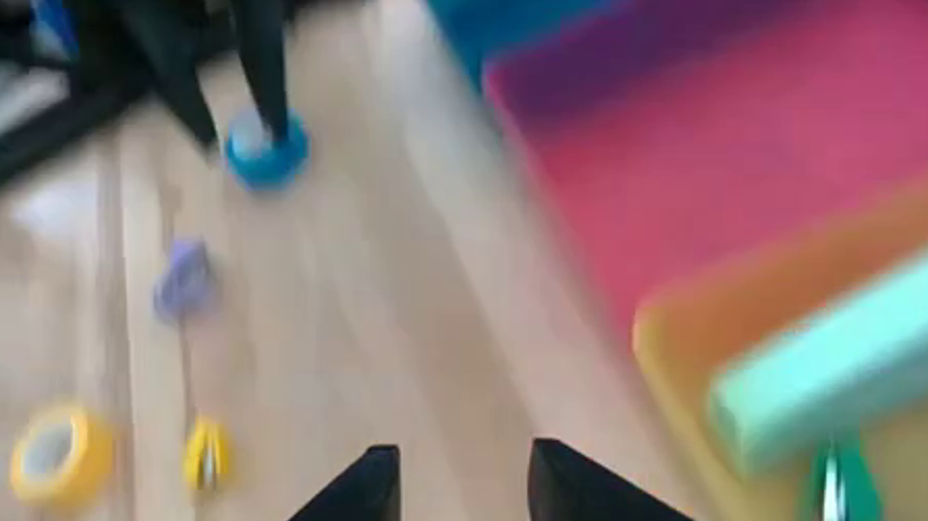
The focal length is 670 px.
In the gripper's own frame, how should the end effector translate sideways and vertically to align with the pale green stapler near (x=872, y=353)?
You'd move 157mm right and 27mm down.
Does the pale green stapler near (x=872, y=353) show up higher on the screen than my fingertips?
Yes.
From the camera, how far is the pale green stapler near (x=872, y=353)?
That's 232mm.
